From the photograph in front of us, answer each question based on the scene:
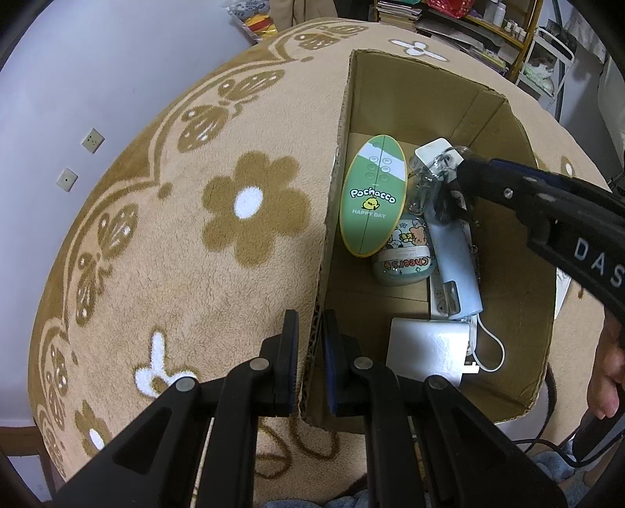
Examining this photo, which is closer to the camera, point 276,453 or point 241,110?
point 276,453

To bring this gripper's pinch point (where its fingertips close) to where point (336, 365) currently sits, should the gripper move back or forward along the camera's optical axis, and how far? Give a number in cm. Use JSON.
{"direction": "back", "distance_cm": 5.2}

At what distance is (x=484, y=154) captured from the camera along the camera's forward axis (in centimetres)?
17.3

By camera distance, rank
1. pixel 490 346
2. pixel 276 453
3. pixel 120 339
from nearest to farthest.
pixel 490 346 < pixel 276 453 < pixel 120 339

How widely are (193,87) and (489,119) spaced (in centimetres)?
46.2

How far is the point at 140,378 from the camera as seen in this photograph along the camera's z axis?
7.43 inches

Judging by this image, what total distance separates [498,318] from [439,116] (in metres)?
0.187

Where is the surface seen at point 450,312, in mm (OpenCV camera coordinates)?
(100, 40, 146)

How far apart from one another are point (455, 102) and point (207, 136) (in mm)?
289

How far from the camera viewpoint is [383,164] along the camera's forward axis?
0.678ft

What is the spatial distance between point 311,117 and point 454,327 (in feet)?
0.853

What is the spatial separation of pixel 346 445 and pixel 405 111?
0.314 metres

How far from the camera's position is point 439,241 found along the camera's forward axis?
0.162 meters

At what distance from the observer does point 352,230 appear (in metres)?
0.179

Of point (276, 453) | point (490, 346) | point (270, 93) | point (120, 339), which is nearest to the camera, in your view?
point (490, 346)

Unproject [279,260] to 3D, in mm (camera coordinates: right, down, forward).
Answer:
(-26, 4, 211)

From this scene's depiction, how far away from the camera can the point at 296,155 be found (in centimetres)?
23.9

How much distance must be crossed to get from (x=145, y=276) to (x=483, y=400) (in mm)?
333

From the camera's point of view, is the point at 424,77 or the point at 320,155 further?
the point at 320,155

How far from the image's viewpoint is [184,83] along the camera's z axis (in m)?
0.347

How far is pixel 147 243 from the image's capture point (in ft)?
0.756

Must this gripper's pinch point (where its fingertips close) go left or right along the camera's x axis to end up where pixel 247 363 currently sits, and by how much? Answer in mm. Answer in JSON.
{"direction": "left", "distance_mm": 21}

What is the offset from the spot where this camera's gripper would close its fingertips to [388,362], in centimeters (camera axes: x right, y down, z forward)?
(5.9, 4.4, 2.9)

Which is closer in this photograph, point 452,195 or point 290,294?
point 452,195

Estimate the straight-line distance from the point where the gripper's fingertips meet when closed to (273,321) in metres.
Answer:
0.076

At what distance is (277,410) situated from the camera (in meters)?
0.066

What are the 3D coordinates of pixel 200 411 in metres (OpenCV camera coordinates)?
(-0.036, 0.051, 0.061)
